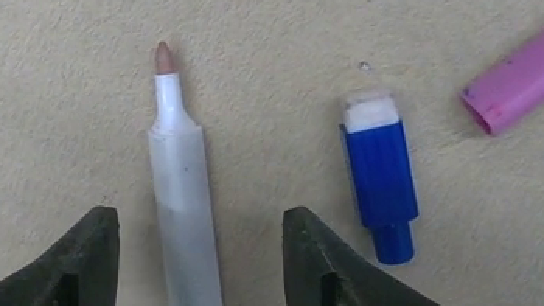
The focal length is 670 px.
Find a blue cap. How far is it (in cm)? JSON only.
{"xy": [375, 148], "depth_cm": 14.6}
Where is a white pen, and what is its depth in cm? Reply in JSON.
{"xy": [177, 157], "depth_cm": 15.7}
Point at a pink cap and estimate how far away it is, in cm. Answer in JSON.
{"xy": [516, 86], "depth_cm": 14.5}
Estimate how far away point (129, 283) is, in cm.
16.9
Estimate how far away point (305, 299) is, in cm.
11.2
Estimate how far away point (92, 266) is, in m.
0.11
